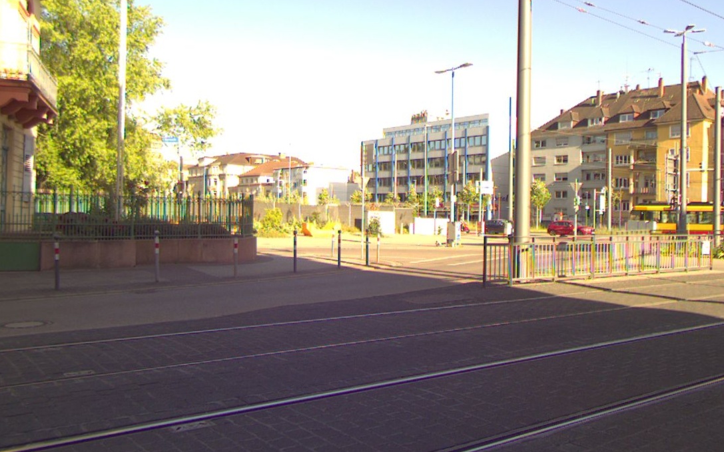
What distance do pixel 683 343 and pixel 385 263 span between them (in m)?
11.1

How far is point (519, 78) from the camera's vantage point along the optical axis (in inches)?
549

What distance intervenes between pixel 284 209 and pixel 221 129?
12.6 m

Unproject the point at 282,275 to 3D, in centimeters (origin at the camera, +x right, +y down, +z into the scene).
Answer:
(-178, 106, 1448)

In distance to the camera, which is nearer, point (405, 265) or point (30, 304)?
point (30, 304)

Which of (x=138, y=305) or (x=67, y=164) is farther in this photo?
(x=67, y=164)

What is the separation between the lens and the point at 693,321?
887cm

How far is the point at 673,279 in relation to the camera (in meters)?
14.5

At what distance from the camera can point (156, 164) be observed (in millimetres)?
59256

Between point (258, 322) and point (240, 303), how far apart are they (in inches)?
80.9

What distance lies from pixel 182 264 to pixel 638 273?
1069 centimetres

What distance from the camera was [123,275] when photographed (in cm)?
1336

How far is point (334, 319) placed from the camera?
27.4 feet

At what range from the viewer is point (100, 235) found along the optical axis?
602 inches

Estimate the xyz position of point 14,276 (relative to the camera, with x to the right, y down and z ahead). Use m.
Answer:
(-6.92, 0.96, 12.74)

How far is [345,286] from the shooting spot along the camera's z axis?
12688mm

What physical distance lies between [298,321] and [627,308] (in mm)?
4896

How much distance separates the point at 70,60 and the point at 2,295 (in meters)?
46.2

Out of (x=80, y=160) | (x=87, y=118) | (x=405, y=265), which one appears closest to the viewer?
(x=405, y=265)

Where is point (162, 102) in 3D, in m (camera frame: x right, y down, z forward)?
(-17.63, -10.49, 56.82)

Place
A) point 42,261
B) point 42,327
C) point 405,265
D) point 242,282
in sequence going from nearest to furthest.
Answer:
point 42,327 → point 242,282 → point 42,261 → point 405,265

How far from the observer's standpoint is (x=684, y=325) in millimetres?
8625

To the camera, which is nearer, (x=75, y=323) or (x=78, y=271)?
(x=75, y=323)
